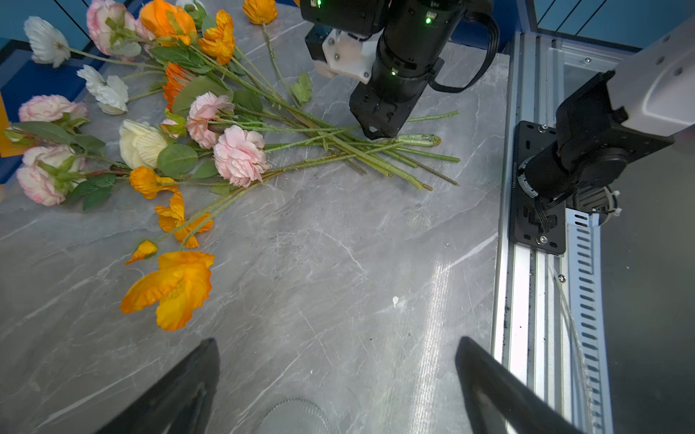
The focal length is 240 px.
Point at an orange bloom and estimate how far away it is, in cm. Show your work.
Pixel: (177, 285)
Edges: (154, 271), (196, 308)
Size in the image = sqrt((196 - 154)**2 + (308 - 271)**2) = 56 px
Physical size ~ 4.2 cm
Distance from the camera = focal length * physical size / size in the image = 240 * 4.2 / 56 = 18.0 cm
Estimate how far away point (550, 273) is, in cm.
32.6
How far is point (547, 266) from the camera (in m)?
0.328
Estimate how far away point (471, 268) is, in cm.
32.7
